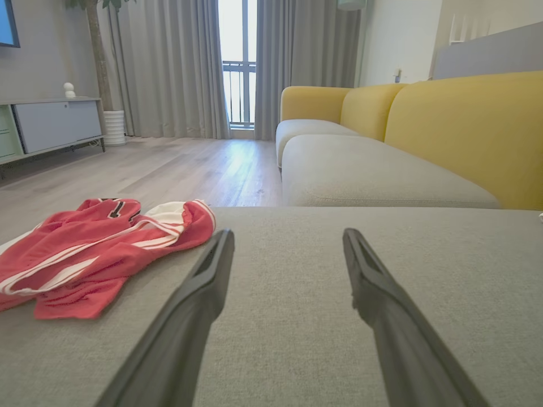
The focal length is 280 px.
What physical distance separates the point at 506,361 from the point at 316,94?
2.863 metres

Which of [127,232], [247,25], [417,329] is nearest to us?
[417,329]

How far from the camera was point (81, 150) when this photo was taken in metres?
2.858

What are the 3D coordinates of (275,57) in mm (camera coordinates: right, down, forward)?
(56, -1825, 3510)

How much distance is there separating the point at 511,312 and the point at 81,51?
384.6cm

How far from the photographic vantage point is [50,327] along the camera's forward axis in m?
0.239

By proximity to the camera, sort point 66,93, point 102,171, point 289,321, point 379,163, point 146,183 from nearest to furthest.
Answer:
1. point 289,321
2. point 379,163
3. point 146,183
4. point 102,171
5. point 66,93

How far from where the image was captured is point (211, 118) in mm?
3774

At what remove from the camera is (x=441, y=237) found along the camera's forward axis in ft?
1.216

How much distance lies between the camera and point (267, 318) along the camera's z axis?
0.799ft

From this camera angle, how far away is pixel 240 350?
0.216m

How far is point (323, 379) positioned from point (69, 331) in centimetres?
21.6

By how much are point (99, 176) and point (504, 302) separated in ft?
7.579

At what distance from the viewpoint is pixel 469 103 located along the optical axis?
3.050 feet

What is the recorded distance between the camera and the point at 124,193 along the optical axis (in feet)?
5.616

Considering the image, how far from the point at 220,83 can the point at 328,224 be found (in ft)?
11.962

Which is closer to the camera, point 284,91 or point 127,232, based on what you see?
point 127,232

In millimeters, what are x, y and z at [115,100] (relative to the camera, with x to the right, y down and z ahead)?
(-1847, -1227, 3394)

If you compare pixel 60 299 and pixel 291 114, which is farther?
pixel 291 114

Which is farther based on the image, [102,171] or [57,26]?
[57,26]

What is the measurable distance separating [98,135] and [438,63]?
287.3cm

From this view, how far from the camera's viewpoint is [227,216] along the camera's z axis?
1.517 ft

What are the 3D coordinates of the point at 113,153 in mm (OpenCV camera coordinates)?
(-1526, -485, 2766)
